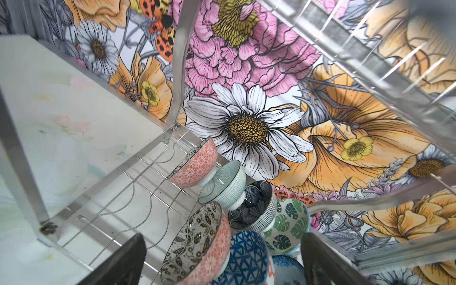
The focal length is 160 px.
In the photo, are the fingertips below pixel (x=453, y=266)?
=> no
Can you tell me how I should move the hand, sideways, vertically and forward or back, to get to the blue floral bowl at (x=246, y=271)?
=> 0.040 m to the right; 0.197 m down; 0.089 m forward
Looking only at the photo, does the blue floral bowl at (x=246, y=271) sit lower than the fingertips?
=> yes
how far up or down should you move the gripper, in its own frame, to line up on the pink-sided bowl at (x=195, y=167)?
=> 0.058 m down
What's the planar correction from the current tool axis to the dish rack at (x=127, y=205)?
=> 0.173 m to the left; 0.127 m down
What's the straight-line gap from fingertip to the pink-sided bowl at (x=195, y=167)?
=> ~0.183 m
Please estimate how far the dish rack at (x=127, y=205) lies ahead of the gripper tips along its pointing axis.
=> ~0.159 m
